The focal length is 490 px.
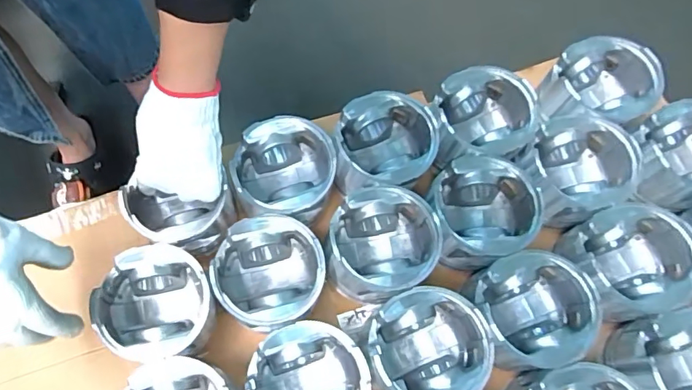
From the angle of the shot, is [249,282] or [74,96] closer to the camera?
[249,282]

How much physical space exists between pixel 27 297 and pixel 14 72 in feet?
0.953

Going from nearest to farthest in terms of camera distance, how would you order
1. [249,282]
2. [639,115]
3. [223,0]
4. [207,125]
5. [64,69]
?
[223,0]
[207,125]
[249,282]
[639,115]
[64,69]

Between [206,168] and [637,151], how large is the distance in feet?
1.512

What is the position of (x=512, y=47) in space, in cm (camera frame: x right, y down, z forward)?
(61.0, -55.2, 194.6)

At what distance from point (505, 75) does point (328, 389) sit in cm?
39.4

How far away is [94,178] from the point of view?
76.7 cm

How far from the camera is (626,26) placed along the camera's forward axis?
158.5cm

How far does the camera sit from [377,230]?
544 mm

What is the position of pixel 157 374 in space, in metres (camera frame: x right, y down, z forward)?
(-0.173, 0.164, 0.429)

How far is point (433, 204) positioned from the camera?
52.0 centimetres

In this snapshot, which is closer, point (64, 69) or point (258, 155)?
point (258, 155)

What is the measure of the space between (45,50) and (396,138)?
27.76 inches

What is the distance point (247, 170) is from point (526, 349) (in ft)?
1.136

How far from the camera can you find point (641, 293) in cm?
54.4

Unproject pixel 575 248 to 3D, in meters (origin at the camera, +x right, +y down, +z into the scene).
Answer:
(0.238, 0.056, 0.555)

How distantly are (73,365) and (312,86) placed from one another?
7.011ft

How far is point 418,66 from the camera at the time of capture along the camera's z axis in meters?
2.291

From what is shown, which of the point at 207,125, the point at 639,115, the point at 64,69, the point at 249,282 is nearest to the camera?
the point at 207,125

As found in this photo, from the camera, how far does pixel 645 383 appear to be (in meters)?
0.483

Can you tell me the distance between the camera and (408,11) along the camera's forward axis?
93.33 inches

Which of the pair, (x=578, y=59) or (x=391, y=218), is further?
(x=578, y=59)

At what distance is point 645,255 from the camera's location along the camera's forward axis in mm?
582
